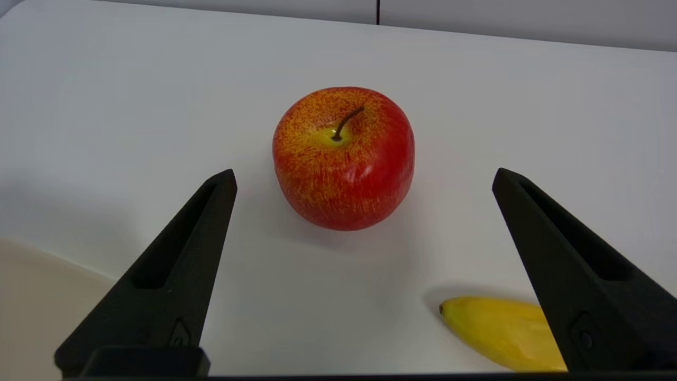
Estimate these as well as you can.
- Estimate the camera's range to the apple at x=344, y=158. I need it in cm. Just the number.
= 16.8
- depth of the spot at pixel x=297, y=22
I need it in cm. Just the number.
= 33.3
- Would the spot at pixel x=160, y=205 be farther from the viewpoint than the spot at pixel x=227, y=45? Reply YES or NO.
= NO
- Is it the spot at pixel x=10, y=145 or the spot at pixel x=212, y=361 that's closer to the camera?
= spot at pixel x=212, y=361
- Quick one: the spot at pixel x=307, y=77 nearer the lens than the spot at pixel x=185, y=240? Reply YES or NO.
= NO
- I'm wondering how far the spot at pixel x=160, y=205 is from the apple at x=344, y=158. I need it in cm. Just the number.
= 15.2
